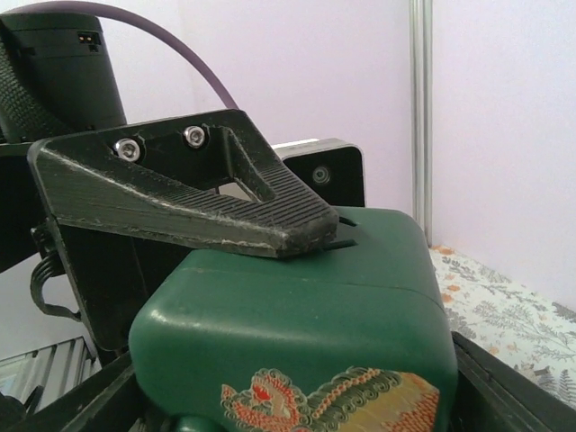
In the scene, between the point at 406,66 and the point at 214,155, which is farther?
the point at 406,66

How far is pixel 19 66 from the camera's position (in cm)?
16.3

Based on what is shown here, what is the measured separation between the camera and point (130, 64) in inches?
22.96

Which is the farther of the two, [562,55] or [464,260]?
[464,260]

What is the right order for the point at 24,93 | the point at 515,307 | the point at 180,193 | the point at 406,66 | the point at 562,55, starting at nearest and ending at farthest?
the point at 180,193 < the point at 24,93 < the point at 562,55 < the point at 515,307 < the point at 406,66

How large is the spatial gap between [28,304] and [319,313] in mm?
735

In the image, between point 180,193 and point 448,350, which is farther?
point 180,193

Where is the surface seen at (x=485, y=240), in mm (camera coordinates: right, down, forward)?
(378, 47, 729)

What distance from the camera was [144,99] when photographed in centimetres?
60.5

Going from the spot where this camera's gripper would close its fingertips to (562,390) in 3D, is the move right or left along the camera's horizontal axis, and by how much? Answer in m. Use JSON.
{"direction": "right", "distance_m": 0.333}

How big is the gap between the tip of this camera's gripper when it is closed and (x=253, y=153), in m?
0.057

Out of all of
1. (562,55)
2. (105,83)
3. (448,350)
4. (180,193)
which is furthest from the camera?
(562,55)

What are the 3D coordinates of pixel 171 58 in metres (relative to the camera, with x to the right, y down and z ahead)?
(-0.181, -0.243, 0.602)

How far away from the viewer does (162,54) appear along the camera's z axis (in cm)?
59.5

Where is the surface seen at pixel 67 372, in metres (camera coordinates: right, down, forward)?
(-0.350, 0.248, 0.613)

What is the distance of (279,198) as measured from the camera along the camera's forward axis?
9.0 cm

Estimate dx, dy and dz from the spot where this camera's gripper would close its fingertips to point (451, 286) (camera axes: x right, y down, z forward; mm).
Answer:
(294, 94, 602)

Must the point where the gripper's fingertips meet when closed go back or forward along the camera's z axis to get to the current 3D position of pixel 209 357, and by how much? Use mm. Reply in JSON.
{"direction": "back", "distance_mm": 28}

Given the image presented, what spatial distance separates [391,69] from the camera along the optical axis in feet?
2.451

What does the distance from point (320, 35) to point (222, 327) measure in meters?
0.700

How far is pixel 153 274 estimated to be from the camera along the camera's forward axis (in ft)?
0.432

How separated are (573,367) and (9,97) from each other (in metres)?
0.639

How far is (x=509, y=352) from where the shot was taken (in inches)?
20.80

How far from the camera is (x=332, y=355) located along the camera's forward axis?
0.062 m

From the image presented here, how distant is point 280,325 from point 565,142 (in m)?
0.628

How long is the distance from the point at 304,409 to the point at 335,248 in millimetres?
33
